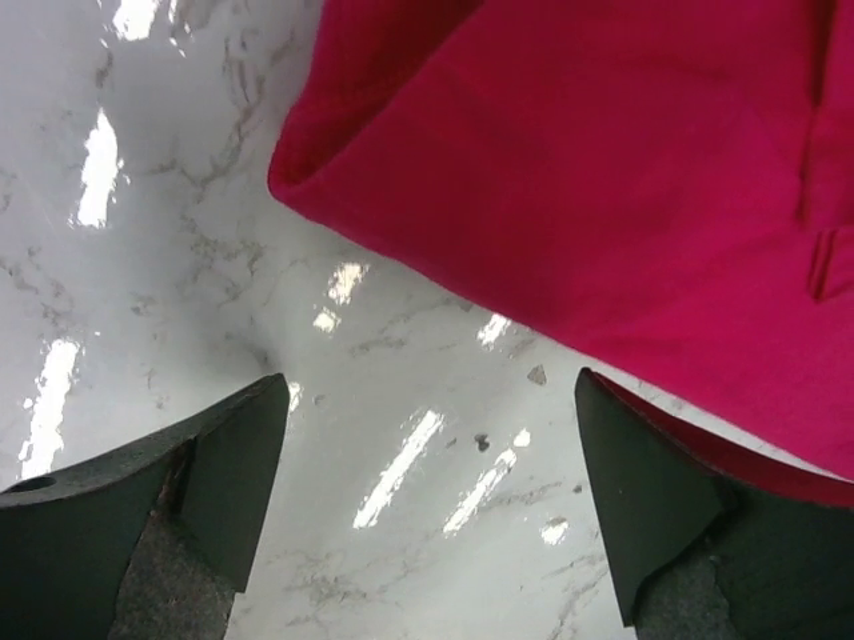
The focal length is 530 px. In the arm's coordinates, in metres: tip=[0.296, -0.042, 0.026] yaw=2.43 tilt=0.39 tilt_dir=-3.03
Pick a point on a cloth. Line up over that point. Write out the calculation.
Cloth: at (618, 172)
Where the gripper would land: (414, 350)
Offset right in the image: about 0.056 m
Offset up in the image: about 0.053 m
Image right, in the arm's axes = (cos(yaw), sin(yaw)) = (cos(2.43), sin(2.43)) = (-0.757, 0.653)
Image up, in the arm's axes = (-sin(yaw), cos(yaw)) = (-0.653, -0.757)
Move = offset right * image right + offset up * image up = 0.056 * (-0.757, 0.653) + 0.053 * (-0.653, -0.757) = (-0.077, -0.004) m
New position = tip + move = (0.296, -0.042) + (-0.077, -0.004) = (0.219, -0.046) m
Length of the move = sqrt((-0.077)^2 + (-0.004)^2) = 0.077 m
Lined up before moving (within 0.02 m)? 0.077 >= 0.02, so no
